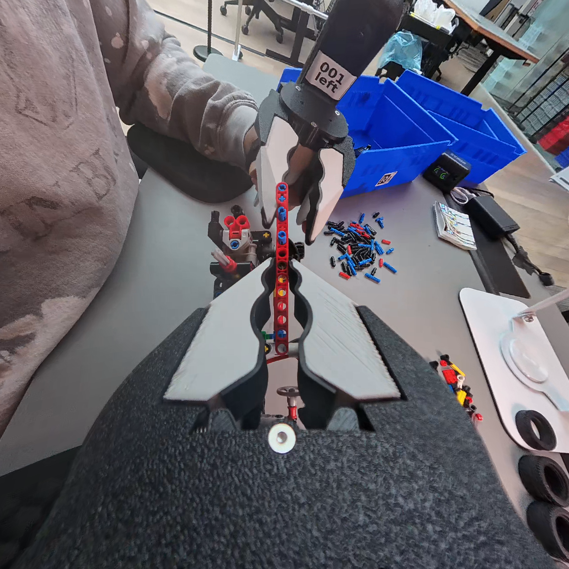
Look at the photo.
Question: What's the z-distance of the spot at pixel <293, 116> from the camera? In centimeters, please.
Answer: around 20.8 centimeters

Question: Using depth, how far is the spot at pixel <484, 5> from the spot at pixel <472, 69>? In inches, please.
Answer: around 77.3 inches

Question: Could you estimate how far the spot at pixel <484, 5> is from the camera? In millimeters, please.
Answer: around 2904 millimeters

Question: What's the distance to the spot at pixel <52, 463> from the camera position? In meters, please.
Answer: around 0.163 meters

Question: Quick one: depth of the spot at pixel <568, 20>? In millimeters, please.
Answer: around 3397 millimeters

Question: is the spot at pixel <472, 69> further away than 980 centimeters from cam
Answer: no

